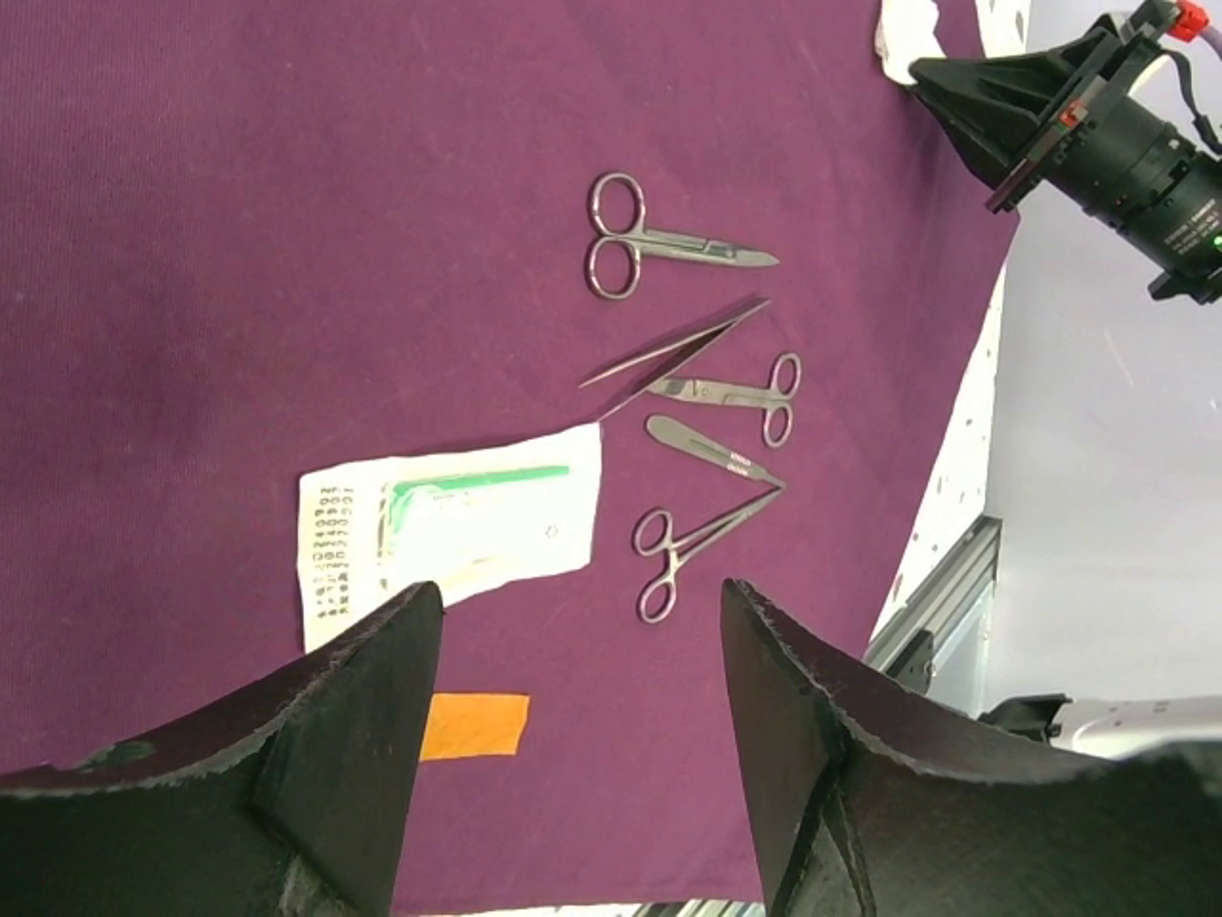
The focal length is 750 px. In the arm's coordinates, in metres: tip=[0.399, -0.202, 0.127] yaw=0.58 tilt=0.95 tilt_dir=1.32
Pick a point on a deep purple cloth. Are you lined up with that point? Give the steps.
Deep purple cloth: at (294, 239)
Where the gripper would land if lowered vertically: (325, 480)
Error right in the image: about -0.003 m
Error up in the image: about 0.069 m
Image right, in the arm's axes = (cos(yaw), sin(yaw)) = (cos(0.58), sin(0.58)) = (0.836, 0.548)
Image up, in the arm's axes = (-sin(yaw), cos(yaw)) = (-0.548, 0.836)
Move = error right * image right + error up * image up = -0.003 * (0.836, 0.548) + 0.069 * (-0.548, 0.836) = (-0.040, 0.056) m
Goal = tip + move = (0.399, -0.202) + (-0.040, 0.056) = (0.359, -0.146) m
Distance to move = sqrt((-0.040)^2 + 0.056^2) = 0.069 m
Lined up (within 0.02 m)? 0.069 >= 0.02, so no
